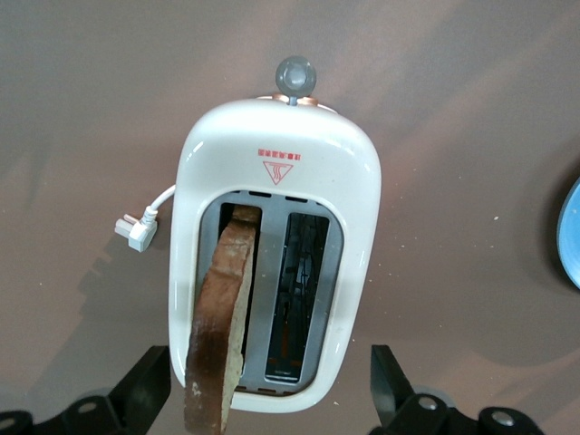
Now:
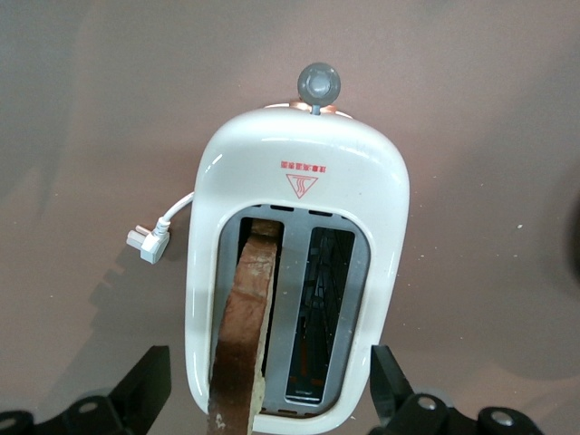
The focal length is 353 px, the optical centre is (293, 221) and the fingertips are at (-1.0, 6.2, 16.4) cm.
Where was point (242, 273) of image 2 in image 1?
[220, 253]
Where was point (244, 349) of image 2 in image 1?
[219, 322]
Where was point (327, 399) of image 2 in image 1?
[304, 378]
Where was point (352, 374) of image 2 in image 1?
[327, 355]
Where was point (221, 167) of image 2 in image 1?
[202, 154]
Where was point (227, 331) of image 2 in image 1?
[203, 305]
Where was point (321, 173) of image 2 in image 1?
[296, 161]
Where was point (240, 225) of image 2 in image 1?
[220, 210]
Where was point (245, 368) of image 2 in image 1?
[219, 339]
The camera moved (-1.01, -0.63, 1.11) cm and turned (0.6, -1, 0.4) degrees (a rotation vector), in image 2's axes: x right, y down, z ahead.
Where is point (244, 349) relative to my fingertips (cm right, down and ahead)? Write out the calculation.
Same point in image 1: (219, 322)
Lens distortion: small
Without the rotation = (219, 322) rotated by (-0.6, 1, -0.4) degrees = (226, 326)
Shift in y = 326 − 349 = -23 px
Pixels from centre = 326 − 221 = 105 px
Depth = (focal length × move down − pixels from centre × move ahead) / shift = (353 × (-0.63) − 105 × 1.11) / (-23) = (-222.39 − 116.55) / (-23) = -338.94 / (-23) = 14.7 cm
Right of the camera = (x − centre x) × depth / focal length = (244 − 293) × 14.7 / 353 = -2.0 cm
Down from the camera = (y − centre y) × depth / focal length = (349 − 221) × 14.7 / 353 = 5.3 cm
Offset = (right, down, depth) − fingertips = (-2.0, 5.3, 14.7) − (-1.0, 6.2, 16.4) = (-1.0, -0.9, -1.7) cm
Is that point where the fingertips would close? maybe
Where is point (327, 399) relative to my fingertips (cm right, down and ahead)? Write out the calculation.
Same point in image 1: (304, 378)
Lens distortion: small
Without the rotation = (304, 378) rotated by (-0.6, 1, -0.4) degrees = (311, 382)
Shift in y = 382 − 399 = -17 px
Pixels from centre = 382 − 221 = 161 px
Depth = (focal length × move down − pixels from centre × move ahead) / shift = (353 × (-0.63) − 161 × 1.11) / (-17) = (-222.39 − 178.71) / (-17) = -401.1 / (-17) = 23.6 cm
Right of the camera = (x − centre x) × depth / focal length = (327 − 293) × 23.6 / 353 = 2.3 cm
Down from the camera = (y − centre y) × depth / focal length = (399 − 221) × 23.6 / 353 = 11.9 cm
Offset = (right, down, depth) − fingertips = (2.3, 11.9, 23.6) − (-1.0, 6.2, 16.4) = (3.3, 5.7, 7.2) cm
Is that point where the fingertips would close? no
